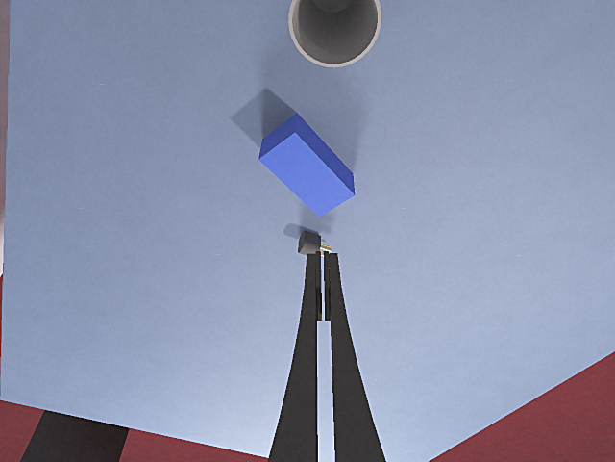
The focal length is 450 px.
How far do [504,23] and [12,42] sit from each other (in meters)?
0.522

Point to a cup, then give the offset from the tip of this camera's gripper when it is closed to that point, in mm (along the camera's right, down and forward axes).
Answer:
(334, 29), offset (21, -205, 266)

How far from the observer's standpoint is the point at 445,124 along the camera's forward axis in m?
0.540

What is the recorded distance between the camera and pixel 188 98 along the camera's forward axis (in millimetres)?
527

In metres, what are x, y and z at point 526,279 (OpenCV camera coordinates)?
(0.347, 0.077, 0.718)

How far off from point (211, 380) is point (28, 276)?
0.409 meters

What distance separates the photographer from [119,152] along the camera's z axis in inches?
22.78

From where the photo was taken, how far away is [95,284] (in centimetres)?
75.4

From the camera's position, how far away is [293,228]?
2.159 feet

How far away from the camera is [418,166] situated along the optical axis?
581 millimetres

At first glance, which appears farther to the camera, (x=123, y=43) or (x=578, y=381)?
(x=578, y=381)

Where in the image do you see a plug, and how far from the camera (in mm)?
(310, 243), 638 mm

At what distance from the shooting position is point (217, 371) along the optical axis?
0.926m

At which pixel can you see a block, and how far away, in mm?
[307, 166], 530 mm

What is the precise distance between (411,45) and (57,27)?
375 millimetres

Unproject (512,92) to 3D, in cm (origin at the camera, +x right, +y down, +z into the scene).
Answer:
(23.2, -15.6, 51.1)

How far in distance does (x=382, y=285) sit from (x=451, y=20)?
40.9 centimetres

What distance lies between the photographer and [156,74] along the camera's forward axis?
508 mm

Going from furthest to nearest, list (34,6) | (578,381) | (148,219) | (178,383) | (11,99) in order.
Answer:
(578,381) → (178,383) → (148,219) → (11,99) → (34,6)
